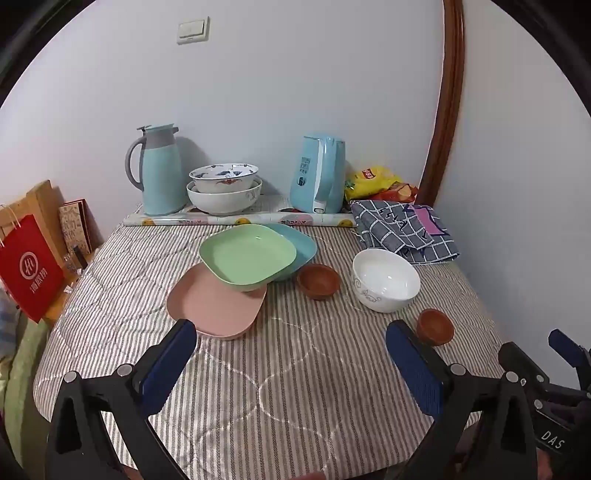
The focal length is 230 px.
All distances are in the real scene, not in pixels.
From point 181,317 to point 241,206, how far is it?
0.300 meters

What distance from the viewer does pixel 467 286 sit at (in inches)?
16.74

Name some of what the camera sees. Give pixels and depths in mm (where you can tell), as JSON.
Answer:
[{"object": "red bag", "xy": [30, 266]}, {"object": "thermos jug", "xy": [160, 170], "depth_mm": 465}, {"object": "pink plate", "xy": [218, 303], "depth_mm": 335}, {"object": "folded checked cloth", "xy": [403, 231]}, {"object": "green square plate", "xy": [248, 255], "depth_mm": 389}, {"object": "blue kettle", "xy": [320, 174], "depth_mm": 465}]

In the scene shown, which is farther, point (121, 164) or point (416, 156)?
point (416, 156)

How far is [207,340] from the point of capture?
284 millimetres

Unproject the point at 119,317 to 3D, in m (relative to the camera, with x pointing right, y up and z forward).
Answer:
(-0.285, -0.101, 0.285)

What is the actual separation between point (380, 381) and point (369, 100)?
0.703m

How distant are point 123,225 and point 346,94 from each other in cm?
72.4

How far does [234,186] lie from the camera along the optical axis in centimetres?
49.0

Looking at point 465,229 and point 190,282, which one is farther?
point 465,229

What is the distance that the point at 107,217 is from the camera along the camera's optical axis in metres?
0.629

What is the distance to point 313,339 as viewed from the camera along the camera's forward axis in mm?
306

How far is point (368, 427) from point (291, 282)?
10.40 inches

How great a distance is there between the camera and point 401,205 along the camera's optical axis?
525mm

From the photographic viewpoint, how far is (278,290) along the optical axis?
0.377 m

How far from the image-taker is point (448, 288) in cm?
41.4

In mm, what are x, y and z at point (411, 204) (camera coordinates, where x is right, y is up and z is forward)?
(324, 141, 543)

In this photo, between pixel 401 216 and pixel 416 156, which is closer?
pixel 401 216
